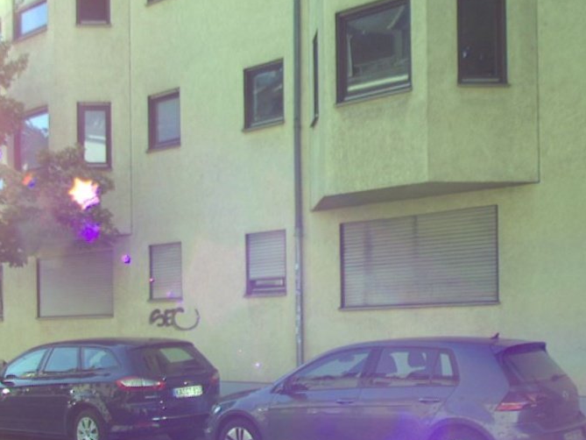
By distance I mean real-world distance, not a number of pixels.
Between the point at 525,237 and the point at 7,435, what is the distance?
295 inches

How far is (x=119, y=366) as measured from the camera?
35.2ft

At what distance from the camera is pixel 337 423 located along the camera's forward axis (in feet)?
28.8

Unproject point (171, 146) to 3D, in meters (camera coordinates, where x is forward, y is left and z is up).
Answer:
(16.06, 2.25, 1.29)

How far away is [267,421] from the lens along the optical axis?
362 inches

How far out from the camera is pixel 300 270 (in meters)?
13.8

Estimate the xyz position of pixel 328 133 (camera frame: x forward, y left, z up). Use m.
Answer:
(12.49, -0.47, 1.14)

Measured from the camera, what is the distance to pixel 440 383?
8181 millimetres

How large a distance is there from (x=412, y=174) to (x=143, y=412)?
4536mm

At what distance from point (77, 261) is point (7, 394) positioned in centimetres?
591

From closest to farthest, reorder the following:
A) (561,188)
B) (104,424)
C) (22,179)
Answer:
1. (104,424)
2. (561,188)
3. (22,179)

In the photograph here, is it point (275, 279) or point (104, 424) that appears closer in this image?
point (104, 424)

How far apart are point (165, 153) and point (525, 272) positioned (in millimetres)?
7131

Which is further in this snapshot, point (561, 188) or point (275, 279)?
point (275, 279)

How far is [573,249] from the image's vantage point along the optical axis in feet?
36.9

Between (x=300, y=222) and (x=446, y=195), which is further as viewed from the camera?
(x=300, y=222)

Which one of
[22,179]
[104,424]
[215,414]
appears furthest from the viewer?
[22,179]

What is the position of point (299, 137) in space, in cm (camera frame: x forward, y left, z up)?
(1407, -6, 125)

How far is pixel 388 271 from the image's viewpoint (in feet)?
42.5

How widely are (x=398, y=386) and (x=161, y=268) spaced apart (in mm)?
8285

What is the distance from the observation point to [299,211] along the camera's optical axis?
13.9 meters

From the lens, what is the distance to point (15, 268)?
16031 mm

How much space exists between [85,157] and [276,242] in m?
4.71
